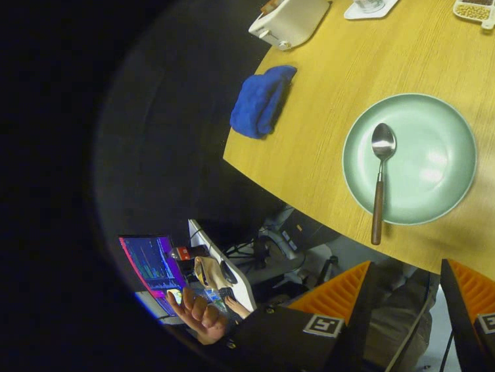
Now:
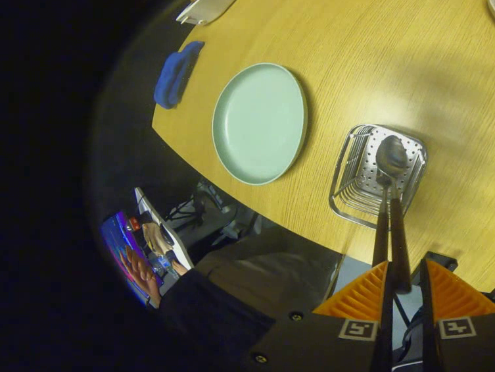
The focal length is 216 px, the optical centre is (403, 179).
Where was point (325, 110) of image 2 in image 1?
[487, 145]
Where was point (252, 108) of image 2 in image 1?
[398, 142]
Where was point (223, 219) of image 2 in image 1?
[289, 265]
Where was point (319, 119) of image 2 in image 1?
[482, 154]
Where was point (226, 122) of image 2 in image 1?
[360, 156]
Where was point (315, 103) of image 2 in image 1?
[475, 138]
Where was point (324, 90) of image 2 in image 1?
[482, 126]
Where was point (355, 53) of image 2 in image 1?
out of view
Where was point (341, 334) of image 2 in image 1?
on the gripper
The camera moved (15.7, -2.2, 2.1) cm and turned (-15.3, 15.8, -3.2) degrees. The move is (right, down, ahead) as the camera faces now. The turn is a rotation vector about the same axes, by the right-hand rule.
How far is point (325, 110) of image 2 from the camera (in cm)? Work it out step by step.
Match in image 1: (487, 145)
Lens distortion: too large to triangulate
Estimated depth ≈ 27.7 cm
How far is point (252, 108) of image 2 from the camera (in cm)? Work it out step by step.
Match in image 1: (398, 142)
Lens distortion: too large to triangulate
Estimated depth ≈ 27.1 cm
